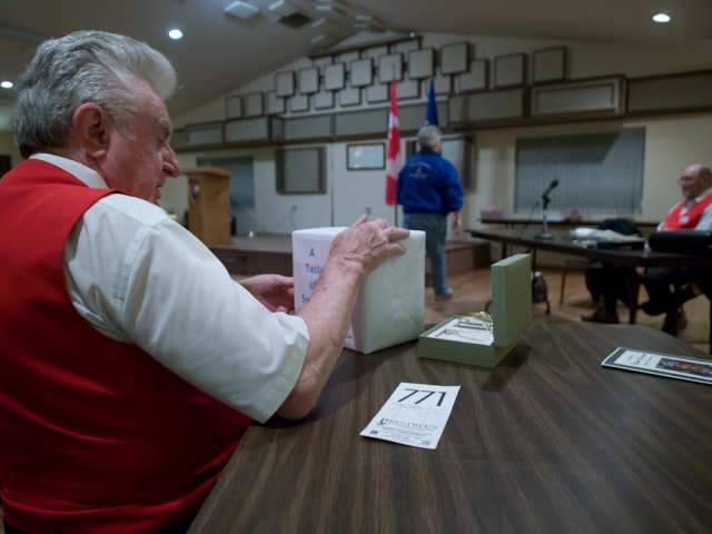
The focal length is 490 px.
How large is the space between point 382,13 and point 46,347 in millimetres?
6720

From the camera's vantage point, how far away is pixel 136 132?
2.50 feet

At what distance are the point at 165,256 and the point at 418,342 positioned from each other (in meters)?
0.58

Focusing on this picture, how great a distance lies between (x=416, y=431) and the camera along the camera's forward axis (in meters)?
0.66

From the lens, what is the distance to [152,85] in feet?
2.58

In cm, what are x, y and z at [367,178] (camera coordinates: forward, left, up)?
(748, -18, 136)

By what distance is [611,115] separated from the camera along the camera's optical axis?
18.2 ft

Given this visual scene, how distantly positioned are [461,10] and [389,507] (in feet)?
19.9

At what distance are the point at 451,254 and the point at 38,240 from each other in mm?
5384

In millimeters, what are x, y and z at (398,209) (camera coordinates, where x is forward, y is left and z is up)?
(7180, -630, 842)

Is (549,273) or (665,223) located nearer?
(665,223)

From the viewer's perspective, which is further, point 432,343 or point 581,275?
point 581,275

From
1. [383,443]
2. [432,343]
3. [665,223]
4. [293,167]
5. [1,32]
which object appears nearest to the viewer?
[383,443]

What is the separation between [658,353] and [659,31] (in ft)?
17.2

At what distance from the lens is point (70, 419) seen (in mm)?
634

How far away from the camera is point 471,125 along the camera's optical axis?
6.38m

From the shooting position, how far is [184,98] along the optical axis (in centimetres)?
827

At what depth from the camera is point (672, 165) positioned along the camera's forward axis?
547 centimetres

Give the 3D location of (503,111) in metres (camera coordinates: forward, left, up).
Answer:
(6.02, -1.82, 1.92)

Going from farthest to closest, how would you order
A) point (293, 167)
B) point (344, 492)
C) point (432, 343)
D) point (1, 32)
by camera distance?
1. point (293, 167)
2. point (1, 32)
3. point (432, 343)
4. point (344, 492)

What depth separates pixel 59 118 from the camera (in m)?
0.71

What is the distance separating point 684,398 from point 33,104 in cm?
108
